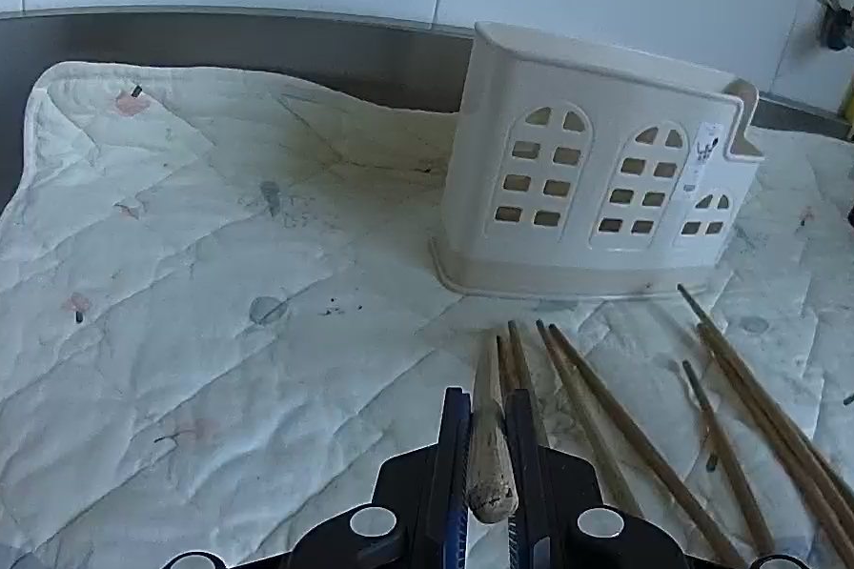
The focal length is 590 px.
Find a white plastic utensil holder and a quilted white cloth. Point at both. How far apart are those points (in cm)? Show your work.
White plastic utensil holder: pixel (596, 172), depth ≈ 30.9 cm
Quilted white cloth: pixel (181, 329), depth ≈ 26.0 cm
Difference across the image ≈ 22.4 cm
Depth difference = 30.9 − 26.0 = 4.9 cm
Distance = √(difference across the image² + depth difference²) = √(22.4² + 4.9²) = 22.9 cm
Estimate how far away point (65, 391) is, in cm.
20.8
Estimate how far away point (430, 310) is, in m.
0.318
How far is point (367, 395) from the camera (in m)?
0.257
